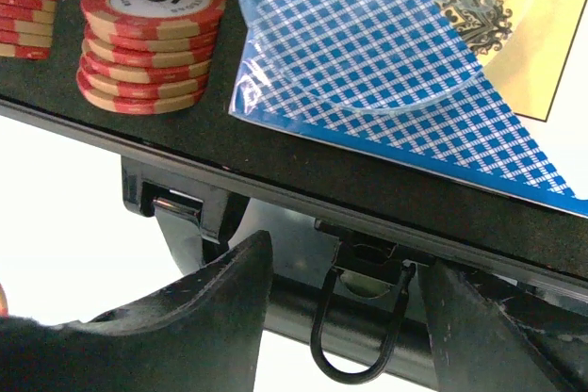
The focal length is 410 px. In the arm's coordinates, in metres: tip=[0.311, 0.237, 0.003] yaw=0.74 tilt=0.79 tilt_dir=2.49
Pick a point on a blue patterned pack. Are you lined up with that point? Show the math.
Blue patterned pack: pixel (398, 77)
Going straight down, the gripper lands at: (343, 243)
Gap right in the picture ≈ 0.022 m
Gap up in the picture ≈ 0.052 m
Picture right, in the arm's axes = (cos(yaw), sin(yaw)) = (cos(0.74), sin(0.74)) = (0.738, 0.674)
Picture up, in the arm's axes = (-sin(yaw), cos(yaw)) = (-0.674, 0.738)
Move = gap right × picture right + gap up × picture up = 0.022 × (0.738, 0.674) + 0.052 × (-0.674, 0.738) = (-0.019, 0.053) m
Target = tip + move = (0.311, 0.237) + (-0.019, 0.053) = (0.292, 0.290) m
Distance to move = √((-0.019)² + 0.053²) = 0.056 m
Lined up (within 0.02 m)? 0.056 ≥ 0.02, so no
